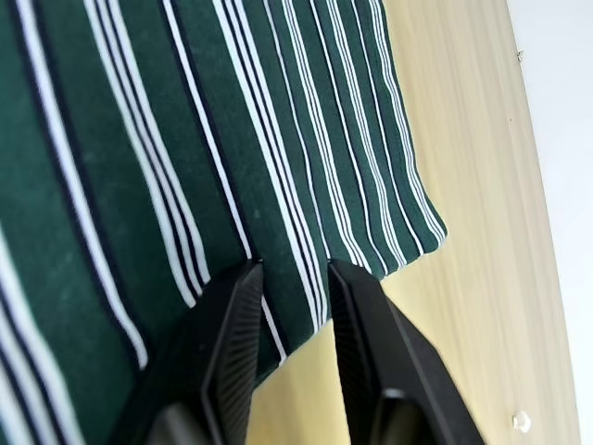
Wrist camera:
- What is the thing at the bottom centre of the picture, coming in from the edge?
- It is a black robotic gripper with two fingers.
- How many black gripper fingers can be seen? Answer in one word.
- Two
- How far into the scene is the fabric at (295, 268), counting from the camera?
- 110 mm.
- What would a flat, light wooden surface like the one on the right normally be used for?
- Putting things on
